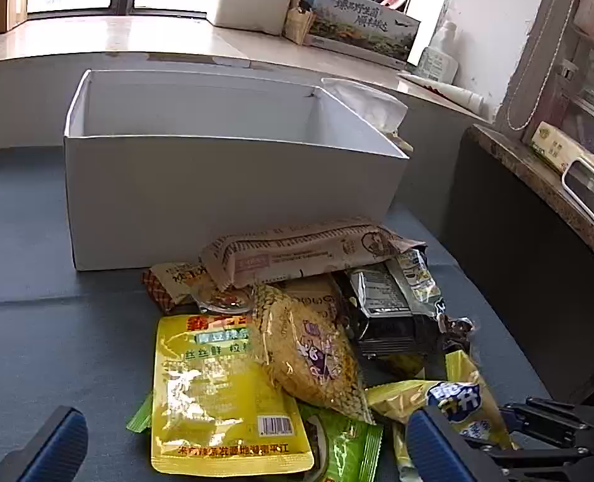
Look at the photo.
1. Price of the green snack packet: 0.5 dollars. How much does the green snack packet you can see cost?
The green snack packet costs 0.5 dollars.
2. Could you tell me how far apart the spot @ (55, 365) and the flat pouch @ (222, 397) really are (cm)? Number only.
12.0
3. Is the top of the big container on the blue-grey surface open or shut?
Open
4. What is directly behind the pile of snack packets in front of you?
A white box
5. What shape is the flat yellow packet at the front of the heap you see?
It is roughly rectangular.
